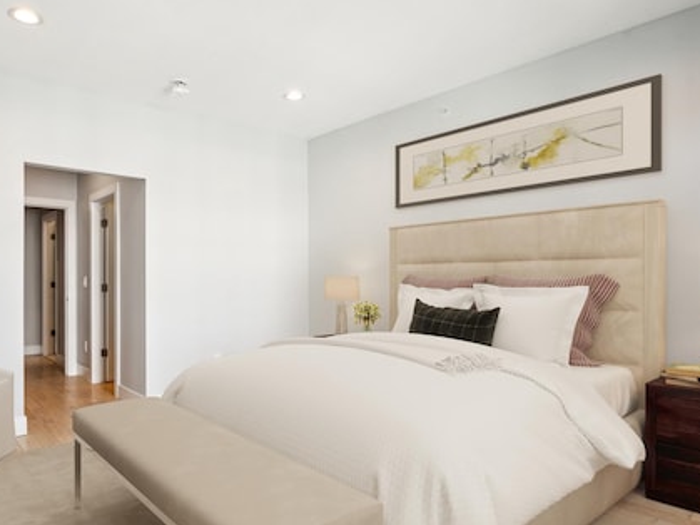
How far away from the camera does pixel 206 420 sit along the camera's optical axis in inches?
83.7

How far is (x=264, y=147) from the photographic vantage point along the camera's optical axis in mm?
4961

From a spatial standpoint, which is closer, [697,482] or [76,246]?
[697,482]

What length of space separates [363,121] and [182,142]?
167cm

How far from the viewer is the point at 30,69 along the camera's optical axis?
10.9 ft

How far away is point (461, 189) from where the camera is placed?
13.0 ft

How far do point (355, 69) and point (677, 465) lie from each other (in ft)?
9.81

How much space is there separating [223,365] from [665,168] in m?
2.70

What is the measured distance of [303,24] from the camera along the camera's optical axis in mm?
2910

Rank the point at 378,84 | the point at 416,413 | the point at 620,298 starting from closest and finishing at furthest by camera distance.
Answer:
1. the point at 416,413
2. the point at 620,298
3. the point at 378,84

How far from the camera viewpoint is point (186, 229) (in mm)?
4348

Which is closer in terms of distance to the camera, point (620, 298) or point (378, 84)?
point (620, 298)

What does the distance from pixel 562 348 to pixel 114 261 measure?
3913 millimetres

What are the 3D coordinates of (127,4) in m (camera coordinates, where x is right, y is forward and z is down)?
(-1.19, 2.59, -1.38)

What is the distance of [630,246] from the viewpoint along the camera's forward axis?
305cm

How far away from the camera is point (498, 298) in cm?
312

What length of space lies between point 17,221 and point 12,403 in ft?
4.24

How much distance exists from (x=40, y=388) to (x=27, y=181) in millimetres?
2142

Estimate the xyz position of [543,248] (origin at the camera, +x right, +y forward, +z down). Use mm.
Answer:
(1242, 3420, -90)

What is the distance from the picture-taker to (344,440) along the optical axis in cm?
173

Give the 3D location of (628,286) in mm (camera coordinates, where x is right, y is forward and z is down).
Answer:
(1575, 3052, 141)

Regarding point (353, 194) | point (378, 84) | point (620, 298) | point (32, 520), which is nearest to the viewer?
point (32, 520)
